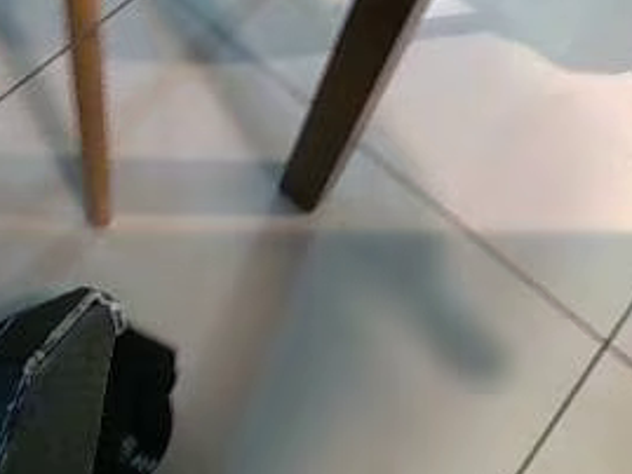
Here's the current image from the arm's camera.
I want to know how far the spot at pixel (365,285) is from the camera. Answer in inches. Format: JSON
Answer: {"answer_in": 35.1}
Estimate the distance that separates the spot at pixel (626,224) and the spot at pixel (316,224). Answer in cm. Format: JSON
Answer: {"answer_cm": 32.9}
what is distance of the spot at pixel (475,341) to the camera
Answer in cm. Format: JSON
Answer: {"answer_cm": 89.7}
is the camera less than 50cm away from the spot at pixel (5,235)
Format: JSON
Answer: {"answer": false}
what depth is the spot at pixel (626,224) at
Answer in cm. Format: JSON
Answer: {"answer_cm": 98.7}
